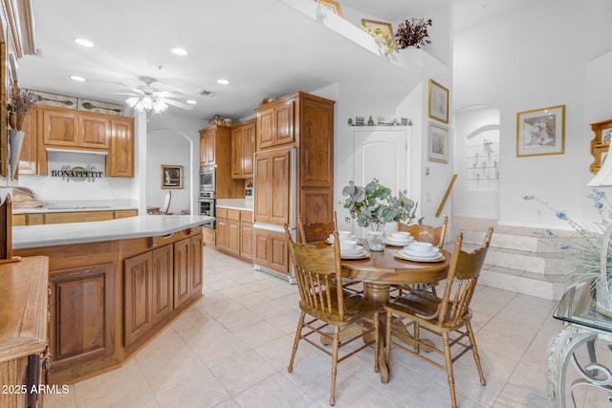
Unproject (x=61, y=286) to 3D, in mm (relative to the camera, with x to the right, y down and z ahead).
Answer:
(-1472, 496, 1802)

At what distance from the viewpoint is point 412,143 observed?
4.06m

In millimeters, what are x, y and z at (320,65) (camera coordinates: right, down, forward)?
(176, -1645, 3547)

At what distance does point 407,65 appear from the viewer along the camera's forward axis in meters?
3.75

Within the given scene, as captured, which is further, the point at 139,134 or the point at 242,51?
the point at 139,134

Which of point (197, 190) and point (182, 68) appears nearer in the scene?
point (182, 68)

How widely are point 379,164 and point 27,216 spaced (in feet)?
16.7

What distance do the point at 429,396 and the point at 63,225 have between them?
295 centimetres

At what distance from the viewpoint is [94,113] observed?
16.4 feet

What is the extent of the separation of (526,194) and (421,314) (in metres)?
4.77

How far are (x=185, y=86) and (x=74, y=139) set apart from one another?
216cm

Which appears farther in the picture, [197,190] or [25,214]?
[197,190]

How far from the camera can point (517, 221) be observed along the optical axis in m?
5.30

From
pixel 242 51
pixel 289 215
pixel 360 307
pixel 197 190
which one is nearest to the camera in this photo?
pixel 360 307

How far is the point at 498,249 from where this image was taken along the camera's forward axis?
422cm

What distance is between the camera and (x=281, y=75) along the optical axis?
3.88m

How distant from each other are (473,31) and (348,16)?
10.8 ft

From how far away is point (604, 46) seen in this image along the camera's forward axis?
4336 mm

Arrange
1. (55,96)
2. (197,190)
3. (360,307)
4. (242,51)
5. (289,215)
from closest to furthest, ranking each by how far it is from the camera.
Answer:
(360,307) < (242,51) < (289,215) < (55,96) < (197,190)

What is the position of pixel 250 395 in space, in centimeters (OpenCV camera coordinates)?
(-33, 113, 177)

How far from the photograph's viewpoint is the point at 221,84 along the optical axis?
4.28 m

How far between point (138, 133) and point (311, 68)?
3.40 metres

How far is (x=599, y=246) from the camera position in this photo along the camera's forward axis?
1380mm
